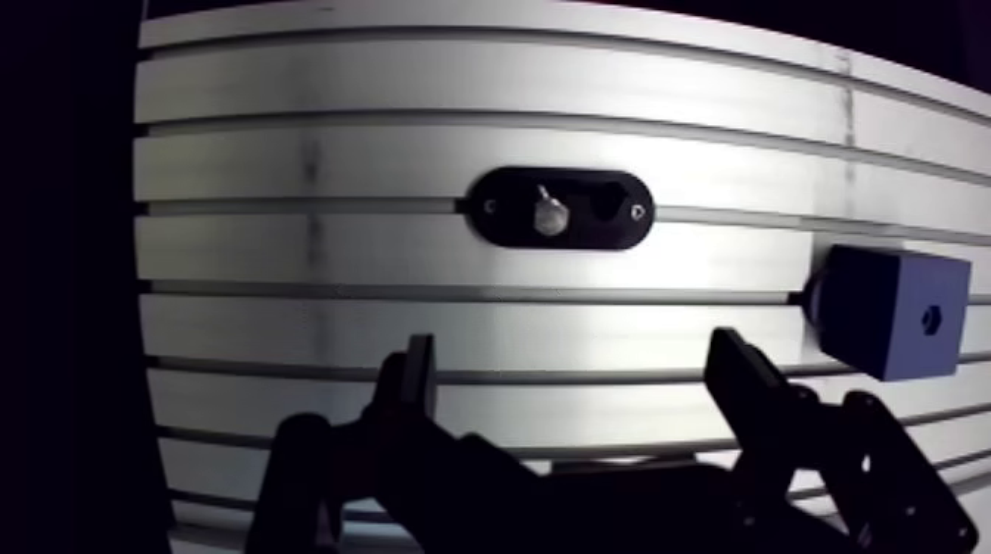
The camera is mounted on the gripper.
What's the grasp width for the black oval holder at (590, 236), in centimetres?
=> 4.5
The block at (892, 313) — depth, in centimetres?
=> 26.0
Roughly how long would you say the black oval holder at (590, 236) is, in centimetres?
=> 11.4
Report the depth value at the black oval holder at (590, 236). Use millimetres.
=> 307
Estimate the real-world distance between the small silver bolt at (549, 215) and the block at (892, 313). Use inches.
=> 8.3
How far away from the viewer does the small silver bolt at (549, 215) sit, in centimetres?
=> 26.4
